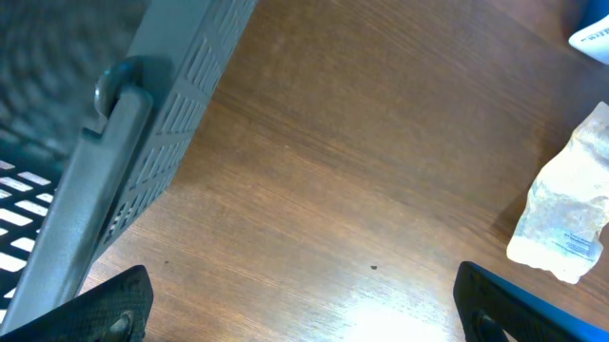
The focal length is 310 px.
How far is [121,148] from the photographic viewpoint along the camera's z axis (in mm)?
124

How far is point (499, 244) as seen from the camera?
1.387 feet

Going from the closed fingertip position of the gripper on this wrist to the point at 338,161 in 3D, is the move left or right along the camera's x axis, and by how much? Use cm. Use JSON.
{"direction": "right", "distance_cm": 4.1}

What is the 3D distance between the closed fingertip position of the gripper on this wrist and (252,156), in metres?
0.290

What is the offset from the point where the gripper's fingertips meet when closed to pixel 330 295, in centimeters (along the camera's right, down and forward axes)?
(3.3, 12.9, 30.8)

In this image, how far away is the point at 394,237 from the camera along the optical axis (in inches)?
15.91

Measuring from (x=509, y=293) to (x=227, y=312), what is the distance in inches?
15.00

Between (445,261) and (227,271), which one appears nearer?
(227,271)

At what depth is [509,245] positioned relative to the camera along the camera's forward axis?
0.421 metres

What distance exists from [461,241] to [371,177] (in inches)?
6.14

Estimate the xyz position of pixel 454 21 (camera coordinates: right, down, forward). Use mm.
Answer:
(186, -189, 384)

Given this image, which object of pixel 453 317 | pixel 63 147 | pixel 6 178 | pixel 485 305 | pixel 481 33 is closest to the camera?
pixel 485 305

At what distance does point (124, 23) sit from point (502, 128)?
1.563ft

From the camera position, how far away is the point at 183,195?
1.211 ft

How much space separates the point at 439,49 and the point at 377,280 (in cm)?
30.8

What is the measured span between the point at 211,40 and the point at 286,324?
1.154 feet

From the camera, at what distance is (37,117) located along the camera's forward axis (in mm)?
337

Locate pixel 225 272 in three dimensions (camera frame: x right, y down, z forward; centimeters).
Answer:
(-10.0, 12.6, 38.4)

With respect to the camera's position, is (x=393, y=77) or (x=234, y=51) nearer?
(x=234, y=51)

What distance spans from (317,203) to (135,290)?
1.010 feet

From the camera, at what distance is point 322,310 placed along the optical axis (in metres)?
0.404

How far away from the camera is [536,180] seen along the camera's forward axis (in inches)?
16.31

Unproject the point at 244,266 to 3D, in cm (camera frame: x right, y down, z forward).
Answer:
(-7.8, 11.9, 38.6)

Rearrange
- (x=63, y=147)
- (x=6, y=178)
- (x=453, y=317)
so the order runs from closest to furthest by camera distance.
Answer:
1. (x=6, y=178)
2. (x=63, y=147)
3. (x=453, y=317)

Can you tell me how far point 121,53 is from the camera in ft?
1.109

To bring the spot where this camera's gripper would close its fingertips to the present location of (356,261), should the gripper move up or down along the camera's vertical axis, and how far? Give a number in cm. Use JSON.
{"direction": "down", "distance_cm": 8.4}

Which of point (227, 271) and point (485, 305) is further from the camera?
point (227, 271)
